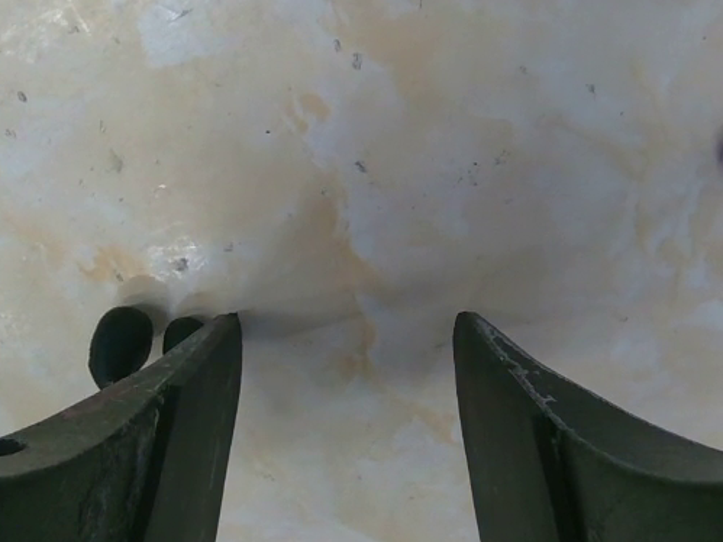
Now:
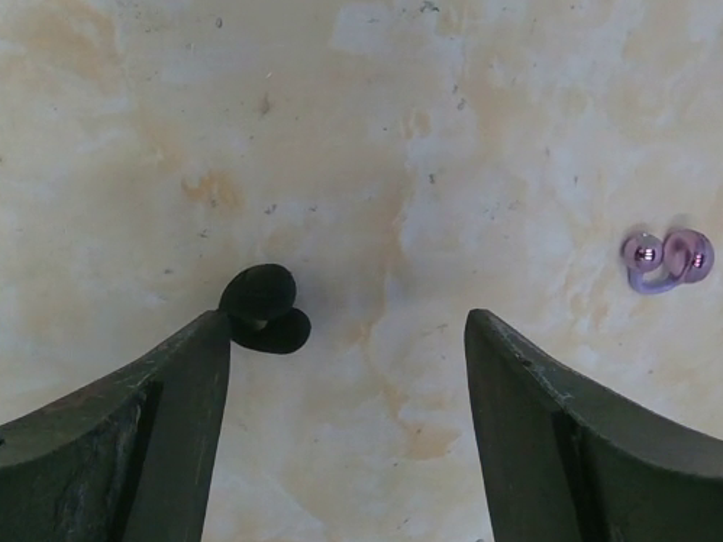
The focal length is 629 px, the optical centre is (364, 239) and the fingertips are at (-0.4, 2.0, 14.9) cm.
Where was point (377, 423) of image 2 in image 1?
[427, 450]
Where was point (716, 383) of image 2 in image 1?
out of view
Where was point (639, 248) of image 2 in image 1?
out of view
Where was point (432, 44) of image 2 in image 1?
[276, 4]
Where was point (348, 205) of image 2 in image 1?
[268, 231]
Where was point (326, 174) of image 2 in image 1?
[224, 208]
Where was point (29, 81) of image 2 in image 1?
out of view
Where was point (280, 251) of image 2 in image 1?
[214, 304]
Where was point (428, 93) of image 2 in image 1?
[302, 67]
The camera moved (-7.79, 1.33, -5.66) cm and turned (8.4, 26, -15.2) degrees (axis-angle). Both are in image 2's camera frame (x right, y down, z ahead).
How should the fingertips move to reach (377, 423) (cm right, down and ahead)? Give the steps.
In image 1: (427, 450)
Lens distortion: small
Without the rotation = (427, 450) rotated by (-8.4, -26, 15.2) degrees = (45, 552)
Parallax in x = 45 - 377 = -332 px
Pixels from centre = 45 - 364 = -319 px
Depth = (focal length · move right - pixels from centre · move ahead) / parallax = (629 · (-7.79) - (-319) · (-5.66)) / (-332) = (-4899.91 - 1805.54) / (-332) = -6705.45 / (-332) = 20.2 cm
Right of the camera = (x - centre x) · depth / focal length = (377 - 364) · 20.2 / 629 = 0.4 cm
Down from the camera = (y - centre y) · depth / focal length = (423 - 239) · 20.2 / 629 = 5.9 cm
From the fingertips = (right, down, depth) - fingertips = (0.4, 5.9, 20.2) - (-0.4, 2.0, 14.9) = (0.8, 3.9, 5.3) cm
Is that point where the fingertips would close? no
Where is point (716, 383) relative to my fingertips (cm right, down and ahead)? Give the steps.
In image 1: out of view, so can't triangulate
Depth ≈ 25.8 cm
Right of the camera ≈ 14.6 cm
Down from the camera ≈ 6.0 cm
From the fingertips = (right, down, depth) - fingertips = (14.6, 6.0, 25.8) - (-0.4, 2.0, 14.9) = (15.0, 4.0, 10.9) cm
Is that point where the fingertips would close? no
